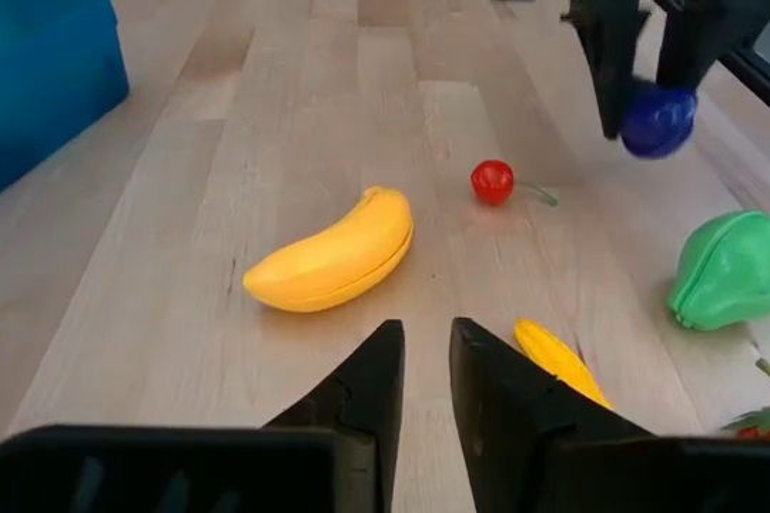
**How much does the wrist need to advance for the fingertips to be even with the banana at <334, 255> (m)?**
0.097 m

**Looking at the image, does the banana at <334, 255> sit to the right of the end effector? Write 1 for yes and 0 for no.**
0

